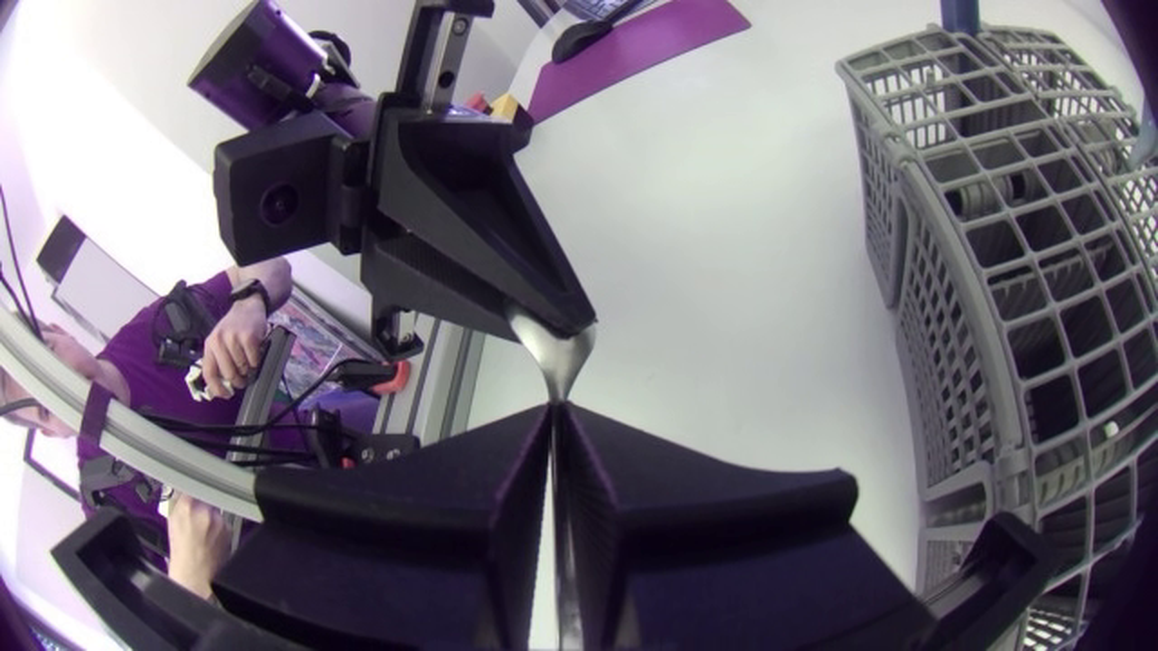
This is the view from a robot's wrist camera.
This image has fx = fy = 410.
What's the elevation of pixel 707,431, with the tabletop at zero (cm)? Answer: 0.0 centimeters
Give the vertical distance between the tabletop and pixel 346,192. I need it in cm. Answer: 18.6 centimeters
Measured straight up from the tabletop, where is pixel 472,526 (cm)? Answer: 17.9 centimeters
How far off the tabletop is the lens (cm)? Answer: 20.8 centimeters
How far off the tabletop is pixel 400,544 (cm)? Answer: 18.2 centimeters
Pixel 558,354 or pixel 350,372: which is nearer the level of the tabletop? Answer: pixel 350,372
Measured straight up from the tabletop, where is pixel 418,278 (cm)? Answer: 15.4 centimeters
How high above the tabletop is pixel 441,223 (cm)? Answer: 16.4 centimeters
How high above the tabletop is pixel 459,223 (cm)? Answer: 16.2 centimeters
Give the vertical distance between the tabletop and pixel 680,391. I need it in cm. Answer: 0.0 centimeters
